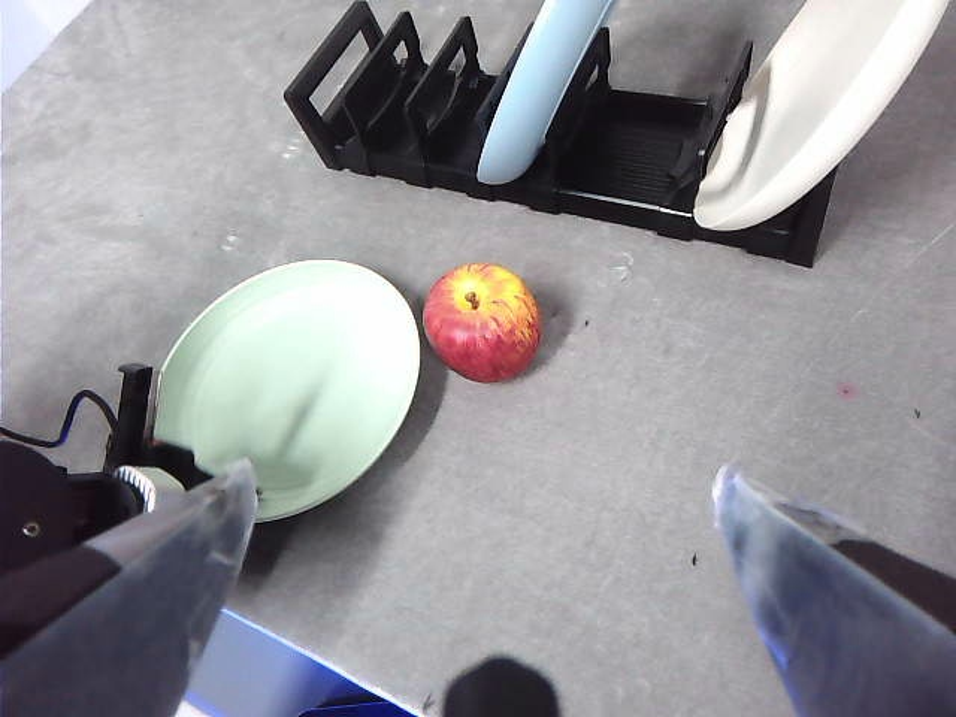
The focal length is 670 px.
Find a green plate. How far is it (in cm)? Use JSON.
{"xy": [290, 377], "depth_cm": 49.1}
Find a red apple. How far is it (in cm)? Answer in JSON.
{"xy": [483, 320], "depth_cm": 40.1}
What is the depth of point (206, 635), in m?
0.112
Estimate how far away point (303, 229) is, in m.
0.562
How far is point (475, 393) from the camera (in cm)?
44.9
